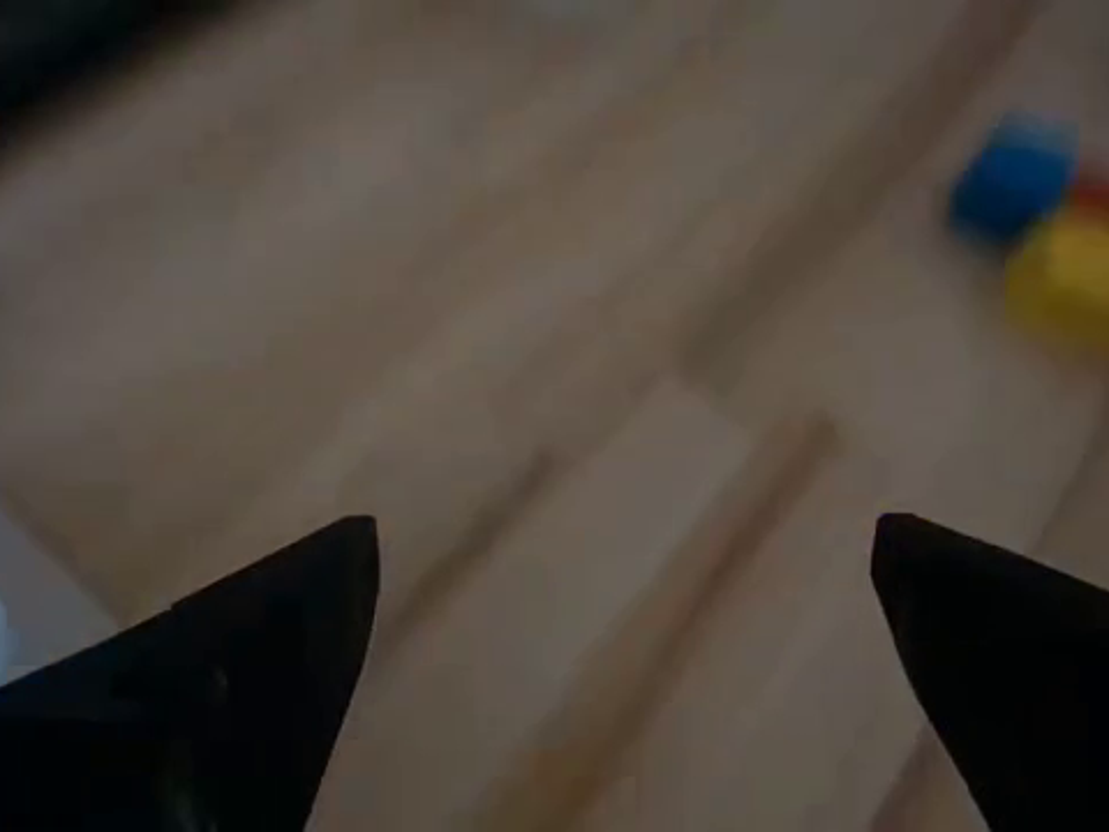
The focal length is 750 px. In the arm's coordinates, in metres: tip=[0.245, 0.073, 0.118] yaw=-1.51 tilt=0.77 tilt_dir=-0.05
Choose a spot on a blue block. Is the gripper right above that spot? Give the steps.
Blue block: at (1020, 172)
Spot straight below the gripper: (556, 655)
Error right in the image ≈ 0.169 m
Error up in the image ≈ 0.170 m
Image right, in the arm's axes = (cos(yaw), sin(yaw)) = (cos(-1.51), sin(-1.51)) = (0.061, -0.998)
Image up, in the arm's axes = (-sin(yaw), cos(yaw)) = (0.998, 0.061)
Move = error right × image right + error up × image up = 0.169 × (0.061, -0.998) + 0.170 × (0.998, 0.061) = (0.180, -0.158) m
Target = tip + move = (0.245, 0.073) + (0.180, -0.158) = (0.425, -0.085) m
Distance to move = √(0.180² + (-0.158)²) = 0.240 m
Lined up (within 0.02 m)? 0.240 ≥ 0.02, so no
